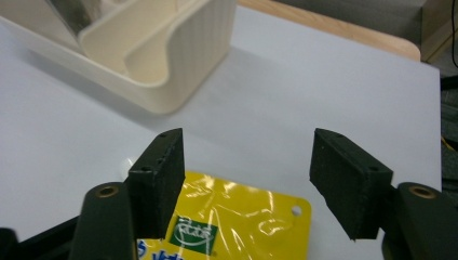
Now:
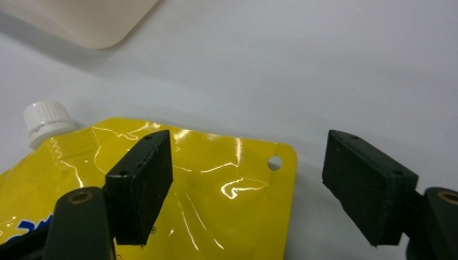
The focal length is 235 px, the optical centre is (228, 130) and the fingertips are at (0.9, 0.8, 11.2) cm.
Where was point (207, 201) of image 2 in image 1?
[253, 236]
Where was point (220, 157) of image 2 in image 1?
[258, 204]
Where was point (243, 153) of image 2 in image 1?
[274, 202]
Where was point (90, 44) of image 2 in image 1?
[156, 110]
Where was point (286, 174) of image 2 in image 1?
[305, 220]
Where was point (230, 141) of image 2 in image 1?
[264, 193]
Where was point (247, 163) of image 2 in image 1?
[277, 209]
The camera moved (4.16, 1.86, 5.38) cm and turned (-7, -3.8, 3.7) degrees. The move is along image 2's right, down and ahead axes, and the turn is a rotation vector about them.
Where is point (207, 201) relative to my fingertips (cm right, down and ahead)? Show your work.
In image 1: (253, 236)
Lens distortion: small
With the camera's turn undone = (253, 236) rotated by (7, 3.8, -3.7) degrees = (273, 202)
Parallax in x = 273 − 207 = 66 px
Pixels from centre = 273 − 228 = 45 px
Depth = (focal length × move right − pixels from centre × move ahead) / parallax = (235 × 4.16 − 45 × 5.38) / 66 = (977.6 − 242.1) / 66 = 735.5 / 66 = 11.1 cm
Right of the camera = (x − centre x) × depth / focal length = (207 − 228) × 11.1 / 235 = -1.0 cm
Down from the camera = (y − centre y) × depth / focal length = (201 − 130) × 11.1 / 235 = 3.4 cm
From the fingertips = (right, down, depth) − fingertips = (-1.0, 3.4, 11.1) − (0.9, 0.8, 11.2) = (-1.9, 2.6, -0.1) cm
Is that point where the fingertips would close? no
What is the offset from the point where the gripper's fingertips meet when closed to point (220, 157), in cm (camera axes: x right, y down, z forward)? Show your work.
In image 1: (258, 204)
Lens distortion: small
With the camera's turn undone = (258, 204) rotated by (7, 3.8, -3.7) degrees = (277, 172)
Parallax in x = 277 − 220 = 57 px
Pixels from centre = 277 − 228 = 49 px
Depth = (focal length × move right − pixels from centre × move ahead) / parallax = (235 × 4.16 − 49 × 5.38) / 57 = (977.6 − 263.62) / 57 = 713.98 / 57 = 12.5 cm
Right of the camera = (x − centre x) × depth / focal length = (220 − 228) × 12.5 / 235 = -0.4 cm
Down from the camera = (y − centre y) × depth / focal length = (157 − 130) × 12.5 / 235 = 1.4 cm
From the fingertips = (right, down, depth) − fingertips = (-0.4, 1.4, 12.5) − (0.9, 0.8, 11.2) = (-1.3, 0.6, 1.3) cm
Is that point where the fingertips would close? maybe
